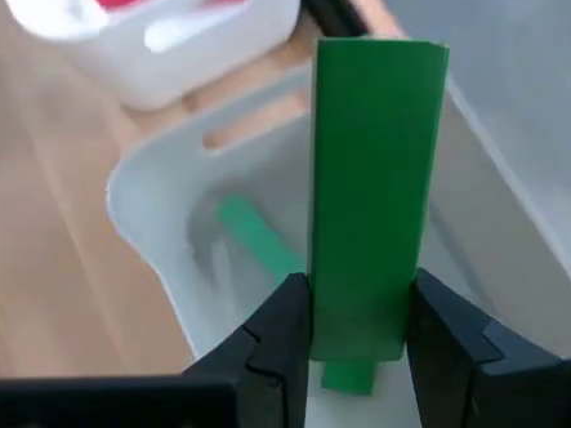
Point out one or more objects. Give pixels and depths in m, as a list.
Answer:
- green bar (378, 192): 0.085 m

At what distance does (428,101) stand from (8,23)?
0.987 feet

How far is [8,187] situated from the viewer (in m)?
0.25

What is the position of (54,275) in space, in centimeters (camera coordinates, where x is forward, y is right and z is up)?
(23.6, -12.6, -3.4)

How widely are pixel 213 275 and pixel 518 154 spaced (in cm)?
123.8

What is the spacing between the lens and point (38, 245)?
24.0 cm

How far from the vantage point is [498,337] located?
0.220 feet

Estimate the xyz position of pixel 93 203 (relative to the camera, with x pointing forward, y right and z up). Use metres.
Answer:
(0.245, -0.109, 0.006)

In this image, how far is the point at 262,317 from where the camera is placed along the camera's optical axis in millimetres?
79

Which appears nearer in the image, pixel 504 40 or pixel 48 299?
pixel 48 299

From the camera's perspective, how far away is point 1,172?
0.25m

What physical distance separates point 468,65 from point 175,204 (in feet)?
4.36

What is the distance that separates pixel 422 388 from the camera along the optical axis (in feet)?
0.26

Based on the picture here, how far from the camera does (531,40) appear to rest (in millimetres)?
1294

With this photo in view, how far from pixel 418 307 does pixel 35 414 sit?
2.57 inches

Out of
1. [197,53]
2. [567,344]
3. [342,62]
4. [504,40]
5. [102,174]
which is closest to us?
[342,62]

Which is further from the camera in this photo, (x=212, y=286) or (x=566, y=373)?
(x=212, y=286)

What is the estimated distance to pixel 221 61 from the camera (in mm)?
243
